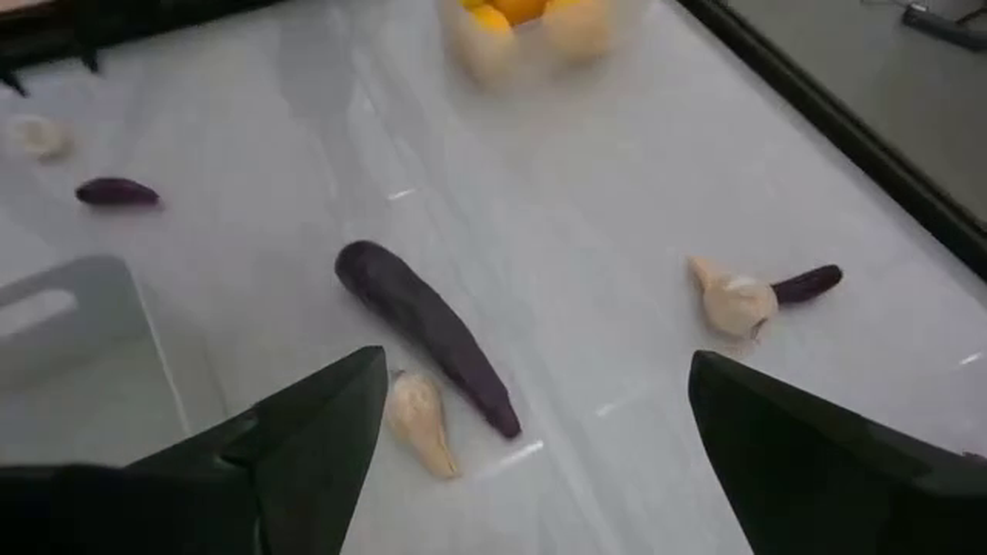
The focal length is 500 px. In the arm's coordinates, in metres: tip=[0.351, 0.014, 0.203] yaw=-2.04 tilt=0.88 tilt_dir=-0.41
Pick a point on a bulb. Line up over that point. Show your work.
Bulb: pixel (420, 421)
Spot straight below the gripper: (538, 493)
Error right in the image ≈ -0.065 m
Error up in the image ≈ 0.034 m
Image right, in the arm's axes = (cos(yaw), sin(yaw)) = (cos(-2.04), sin(-2.04)) = (-0.452, -0.892)
Image up, in the arm's axes = (-sin(yaw), cos(yaw)) = (0.892, -0.452)
Move = error right × image right + error up × image up = -0.065 × (-0.452, -0.892) + 0.034 × (0.892, -0.452) = (0.060, 0.043) m
Goal = tip + move = (0.351, 0.014) + (0.060, 0.043) = (0.411, 0.057) m
Distance to move = √(0.060² + 0.043²) = 0.074 m
Lined up before moving (within 0.02 m)? 0.074 ≥ 0.02, so no
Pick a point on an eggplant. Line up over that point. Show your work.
Eggplant: pixel (424, 332)
Spot straight below the gripper: (538, 493)
Error right in the image ≈ -0.067 m
Error up in the image ≈ 0.090 m
Image right, in the arm's axes = (cos(yaw), sin(yaw)) = (cos(-2.04), sin(-2.04)) = (-0.452, -0.892)
Image up, in the arm's axes = (-sin(yaw), cos(yaw)) = (0.892, -0.452)
Move = error right × image right + error up × image up = -0.067 × (-0.452, -0.892) + 0.090 × (0.892, -0.452) = (0.111, 0.019) m
Goal = tip + move = (0.351, 0.014) + (0.111, 0.019) = (0.462, 0.033) m
Distance to move = √(0.111² + 0.019²) = 0.113 m
Lined up before moving (within 0.02 m)? 0.113 ≥ 0.02, so no
